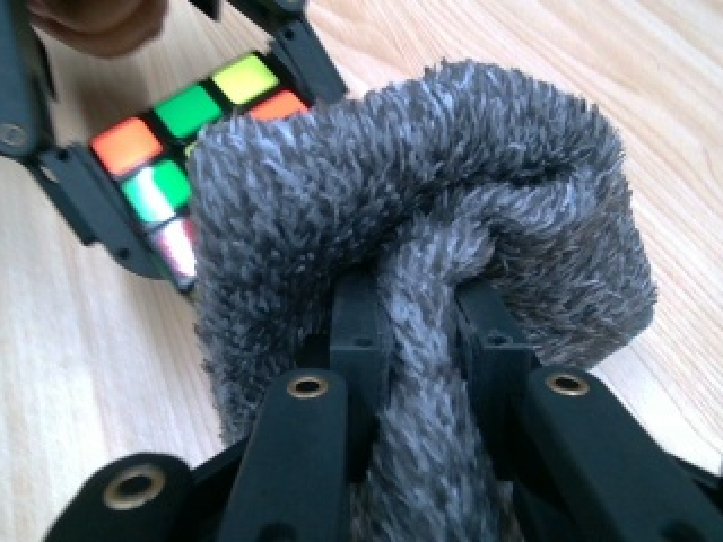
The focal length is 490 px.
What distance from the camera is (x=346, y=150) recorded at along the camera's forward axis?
7.5 cm

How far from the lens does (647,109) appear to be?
9.36 inches

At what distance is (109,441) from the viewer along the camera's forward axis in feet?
0.510

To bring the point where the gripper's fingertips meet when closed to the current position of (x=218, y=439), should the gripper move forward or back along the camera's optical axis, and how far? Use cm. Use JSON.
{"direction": "forward", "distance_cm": 4.4}

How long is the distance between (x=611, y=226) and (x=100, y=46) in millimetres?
178

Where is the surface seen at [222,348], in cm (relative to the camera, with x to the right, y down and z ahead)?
(-2.4, 1.3, 8.4)

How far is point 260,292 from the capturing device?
0.080 m

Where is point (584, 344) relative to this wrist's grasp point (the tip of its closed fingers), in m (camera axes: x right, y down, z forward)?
(0.045, 0.012, 0.009)

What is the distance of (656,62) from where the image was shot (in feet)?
0.843

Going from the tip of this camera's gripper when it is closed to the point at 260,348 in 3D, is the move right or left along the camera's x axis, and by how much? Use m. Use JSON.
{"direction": "left", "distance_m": 0.028}

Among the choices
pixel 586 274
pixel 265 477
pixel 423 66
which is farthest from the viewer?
pixel 423 66

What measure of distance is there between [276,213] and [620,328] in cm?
9.5

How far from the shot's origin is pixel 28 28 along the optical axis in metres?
0.120

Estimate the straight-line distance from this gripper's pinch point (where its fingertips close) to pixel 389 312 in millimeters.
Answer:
31

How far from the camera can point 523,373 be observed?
0.072 m

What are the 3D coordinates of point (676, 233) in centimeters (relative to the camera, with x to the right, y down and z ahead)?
(13.0, -1.5, 19.9)

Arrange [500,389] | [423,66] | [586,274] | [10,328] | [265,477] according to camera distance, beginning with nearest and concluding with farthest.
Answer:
[265,477] < [500,389] < [586,274] < [10,328] < [423,66]

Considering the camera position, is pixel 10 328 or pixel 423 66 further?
pixel 423 66

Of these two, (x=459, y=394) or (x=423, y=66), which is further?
(x=423, y=66)

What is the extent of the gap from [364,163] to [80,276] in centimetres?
15.5

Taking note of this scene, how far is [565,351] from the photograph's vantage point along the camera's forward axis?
121mm

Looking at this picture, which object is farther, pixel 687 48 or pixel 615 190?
pixel 687 48

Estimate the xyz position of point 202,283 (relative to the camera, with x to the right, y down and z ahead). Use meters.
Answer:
(-0.026, 0.002, 0.082)

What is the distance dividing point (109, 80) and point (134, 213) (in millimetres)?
160

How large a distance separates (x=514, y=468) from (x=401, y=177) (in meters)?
0.047

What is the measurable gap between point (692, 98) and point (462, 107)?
23.1 centimetres

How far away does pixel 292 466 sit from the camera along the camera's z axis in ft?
0.177
